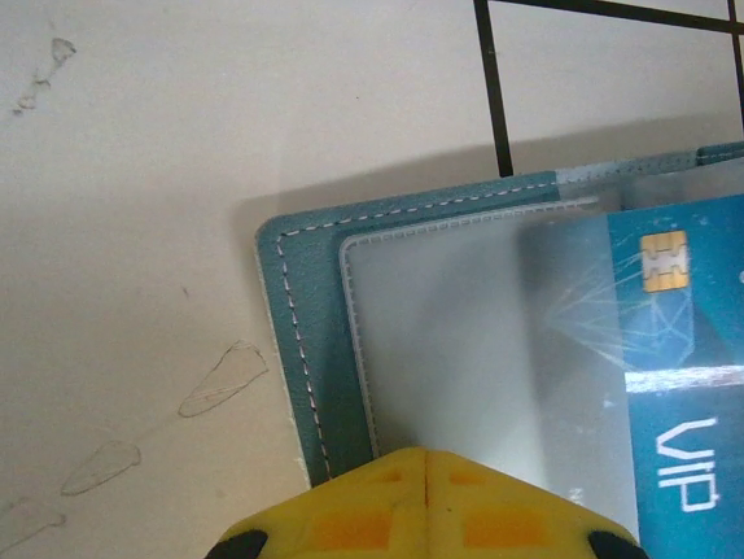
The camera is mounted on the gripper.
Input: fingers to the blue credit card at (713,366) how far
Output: About 6 centimeters
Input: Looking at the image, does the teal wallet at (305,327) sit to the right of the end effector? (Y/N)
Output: N
